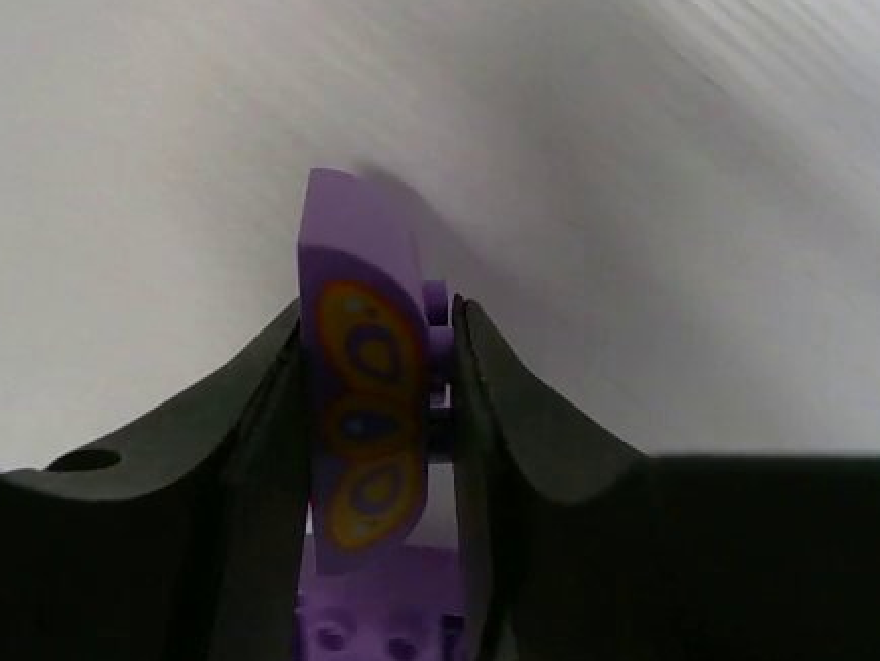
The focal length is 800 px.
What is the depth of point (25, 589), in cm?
4.1
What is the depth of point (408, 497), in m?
0.130
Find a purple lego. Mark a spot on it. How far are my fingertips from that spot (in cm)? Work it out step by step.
Where the fingertips would meet: at (388, 315), depth ≈ 14.9 cm
Purple lego: at (374, 321), depth ≈ 11.9 cm
Ahead = object depth - fingertip depth = 11.9 - 14.9 = -3.0 cm
Right of the fingertips ≈ -0.1 cm
Down from the fingertips ≈ -0.3 cm
Distance = √(ahead² + right² + down²) = √((-3.0)² + (-0.1)² + (-0.3)²) = 3.0 cm
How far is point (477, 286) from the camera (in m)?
0.160
